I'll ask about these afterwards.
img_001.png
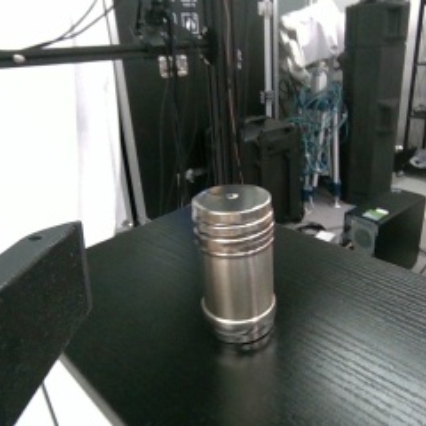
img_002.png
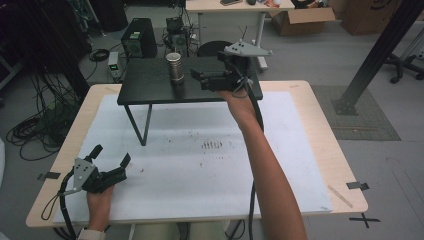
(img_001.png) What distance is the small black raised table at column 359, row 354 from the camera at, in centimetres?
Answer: ~20 centimetres
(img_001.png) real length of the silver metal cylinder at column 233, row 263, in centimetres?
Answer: ~9 centimetres
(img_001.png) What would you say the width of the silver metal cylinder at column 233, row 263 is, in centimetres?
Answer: ~4 centimetres
